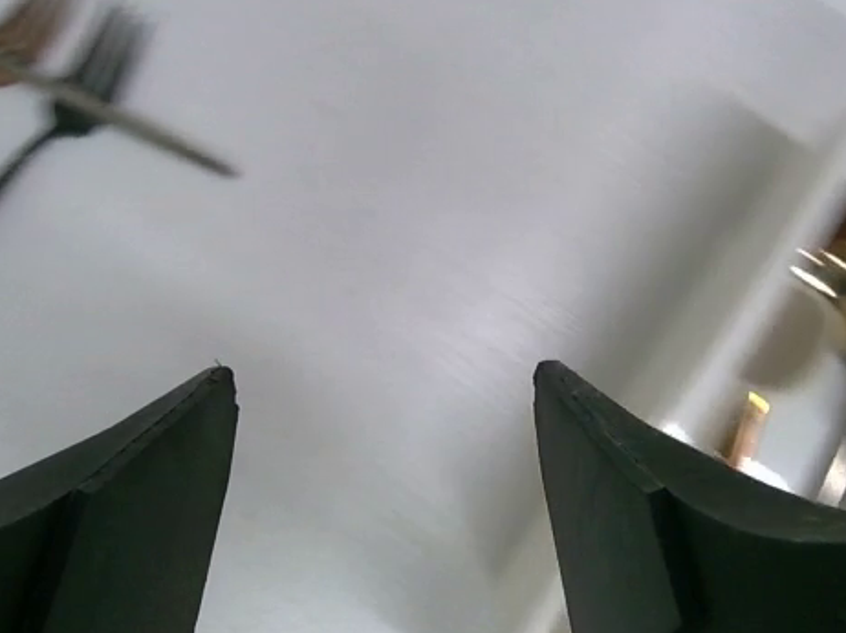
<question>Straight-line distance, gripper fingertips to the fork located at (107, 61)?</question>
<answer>About 24.2 centimeters</answer>
